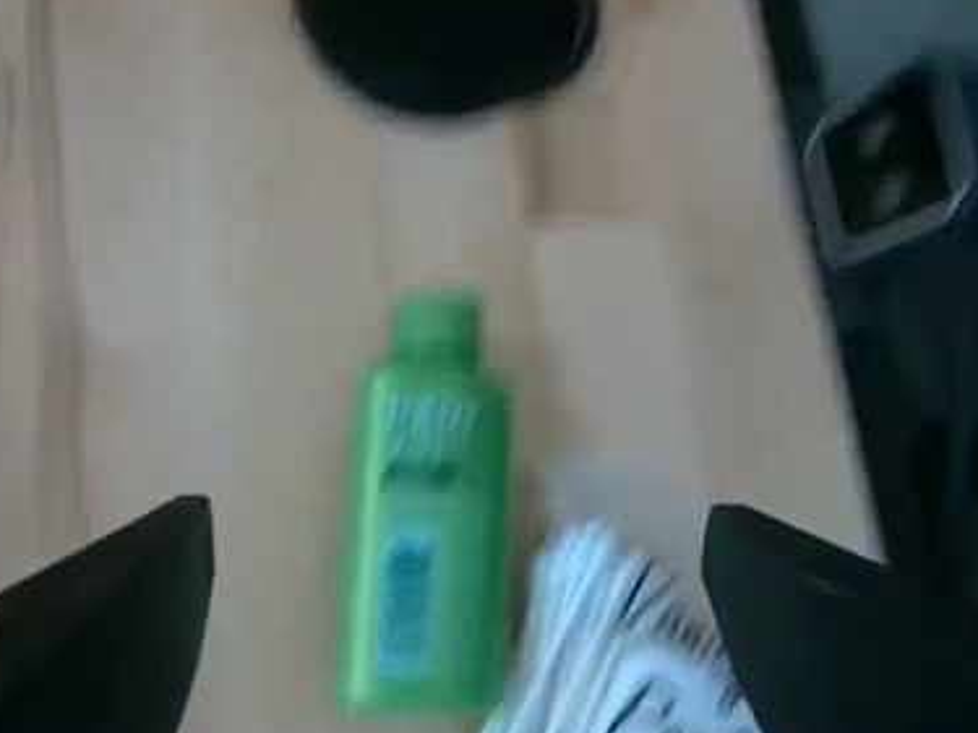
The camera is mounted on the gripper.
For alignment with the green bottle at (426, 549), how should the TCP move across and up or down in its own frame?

left 0.1 cm and down 3.8 cm

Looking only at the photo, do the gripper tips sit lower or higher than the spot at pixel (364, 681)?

higher

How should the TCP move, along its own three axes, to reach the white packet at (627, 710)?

right 4.5 cm, down 7.5 cm and forward 6.0 cm

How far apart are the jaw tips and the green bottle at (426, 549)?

approximately 7.9 cm

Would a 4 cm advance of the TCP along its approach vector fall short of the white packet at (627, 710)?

yes

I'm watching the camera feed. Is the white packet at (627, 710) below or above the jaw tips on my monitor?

below

